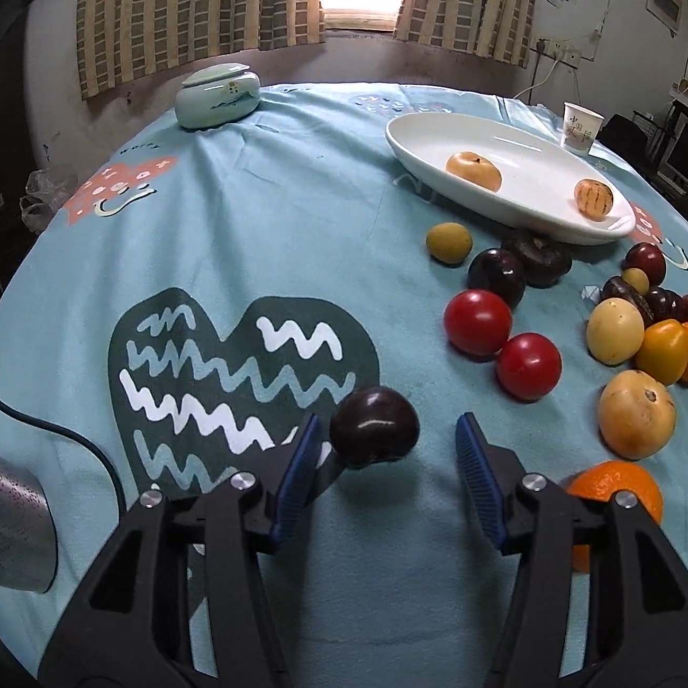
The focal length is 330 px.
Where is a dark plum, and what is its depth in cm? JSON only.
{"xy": [374, 426], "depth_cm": 10.0}
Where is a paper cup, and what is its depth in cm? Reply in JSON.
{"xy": [581, 127], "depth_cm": 37.7}
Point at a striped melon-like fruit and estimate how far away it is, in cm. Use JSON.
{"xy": [593, 197], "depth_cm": 23.9}
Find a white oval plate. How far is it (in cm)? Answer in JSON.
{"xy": [515, 188], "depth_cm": 26.8}
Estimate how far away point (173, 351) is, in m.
0.132
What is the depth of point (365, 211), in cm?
22.0
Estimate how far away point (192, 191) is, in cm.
22.4
